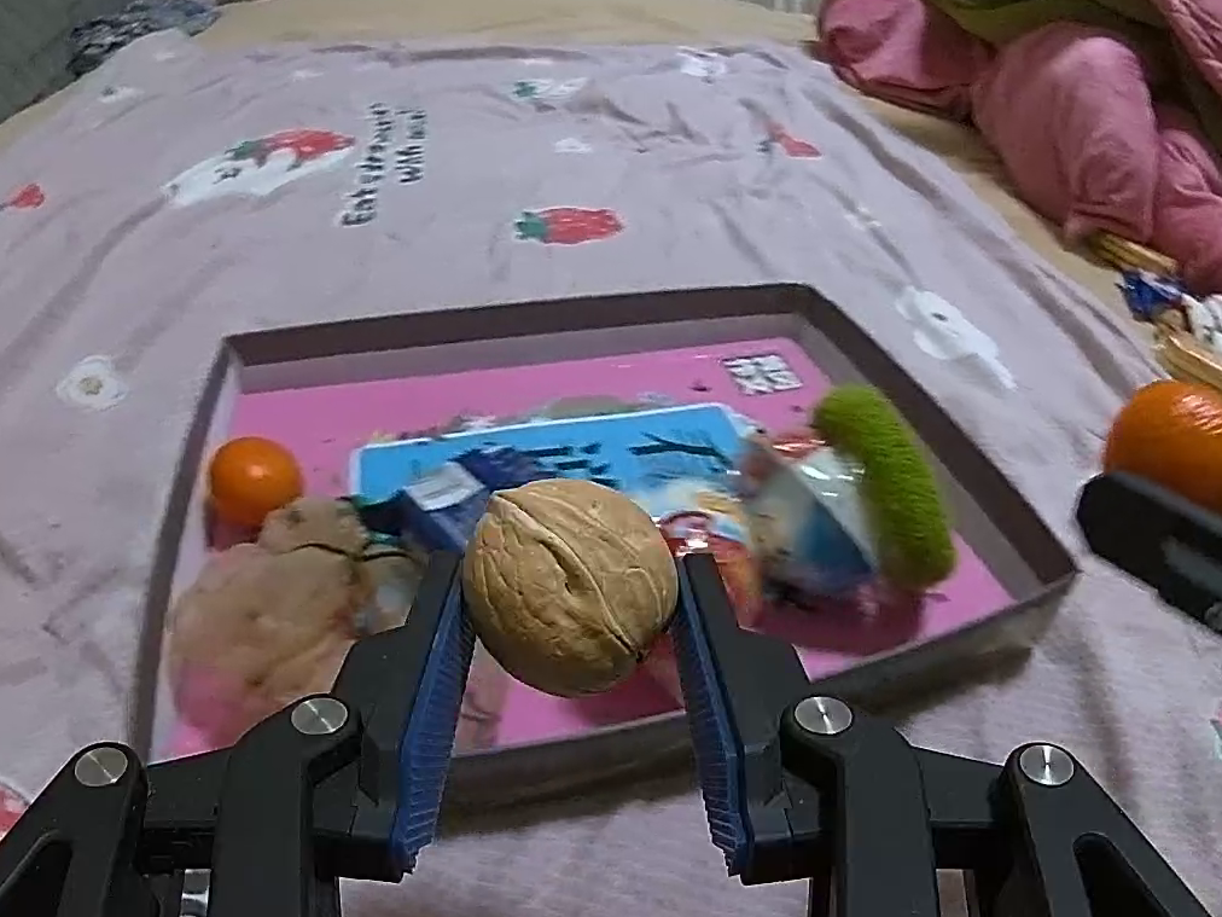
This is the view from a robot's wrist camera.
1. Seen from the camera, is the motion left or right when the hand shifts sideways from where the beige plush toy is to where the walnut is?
right
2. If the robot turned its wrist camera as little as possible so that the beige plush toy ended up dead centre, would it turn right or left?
left
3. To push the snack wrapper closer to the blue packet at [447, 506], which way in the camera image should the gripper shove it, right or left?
left
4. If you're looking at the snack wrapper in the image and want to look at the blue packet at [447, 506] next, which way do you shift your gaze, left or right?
left
